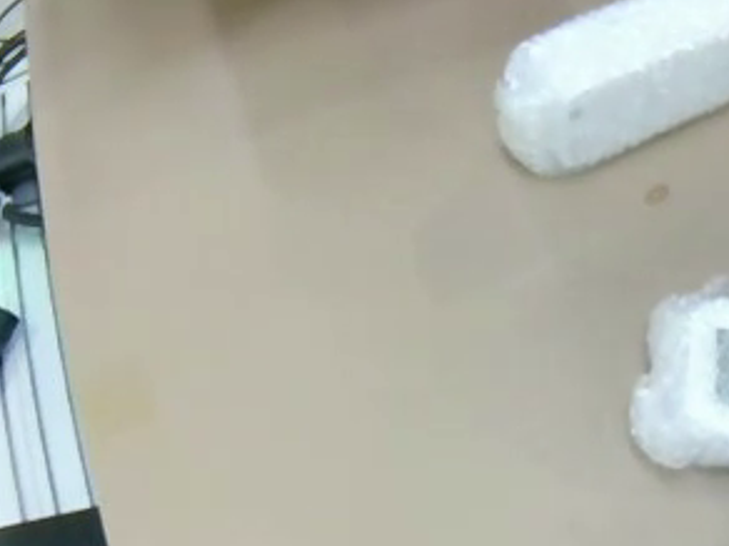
The surface at (567, 332) and the surface at (428, 16): distance? Spell it out. Answer: Twenty-five centimetres
Distance of the surface at (335, 372) from the lens? Spell it out. Answer: Forty-nine centimetres
Of the surface at (428, 16) and the surface at (577, 215), which one is farther from the camera? Answer: The surface at (428, 16)
How much larger is the depth of the surface at (435, 6) than that of the surface at (652, 203)? Spell it out. Answer: Eleven centimetres
Work out how far the surface at (440, 6) is from the camera's viewpoint. Spell it out. Answer: Sixty centimetres
